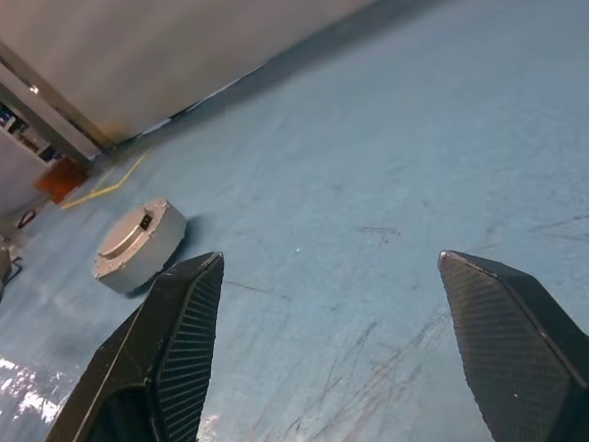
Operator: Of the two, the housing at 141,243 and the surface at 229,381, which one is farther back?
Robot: the housing at 141,243
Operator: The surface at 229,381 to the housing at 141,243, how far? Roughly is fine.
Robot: 158 mm
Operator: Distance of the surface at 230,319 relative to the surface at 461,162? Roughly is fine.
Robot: 163 mm
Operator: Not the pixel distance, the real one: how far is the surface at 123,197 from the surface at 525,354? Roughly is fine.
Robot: 629 mm
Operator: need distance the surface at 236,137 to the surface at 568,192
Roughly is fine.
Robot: 369 mm
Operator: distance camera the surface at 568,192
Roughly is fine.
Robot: 172 mm
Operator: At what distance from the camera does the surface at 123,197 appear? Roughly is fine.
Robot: 618 mm
